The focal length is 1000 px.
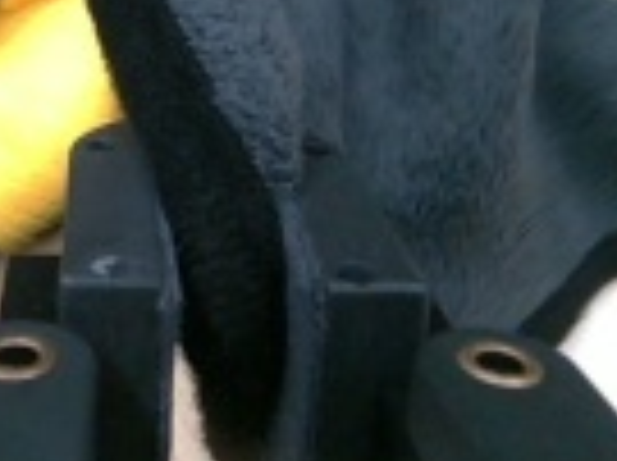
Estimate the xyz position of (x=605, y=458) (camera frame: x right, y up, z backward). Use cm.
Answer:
(1.7, -1.3, -6.6)

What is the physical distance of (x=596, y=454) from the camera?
66 mm

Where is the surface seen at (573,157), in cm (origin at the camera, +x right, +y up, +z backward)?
(5.1, 1.5, -21.0)

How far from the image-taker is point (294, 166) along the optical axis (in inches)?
3.61

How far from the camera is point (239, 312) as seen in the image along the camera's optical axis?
0.087m

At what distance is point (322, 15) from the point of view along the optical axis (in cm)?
15.7

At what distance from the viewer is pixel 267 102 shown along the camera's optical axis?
0.306 feet

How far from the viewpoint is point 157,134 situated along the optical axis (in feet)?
0.304

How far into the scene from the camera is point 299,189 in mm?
91

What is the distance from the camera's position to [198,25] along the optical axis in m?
0.094

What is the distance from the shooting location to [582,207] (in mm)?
206
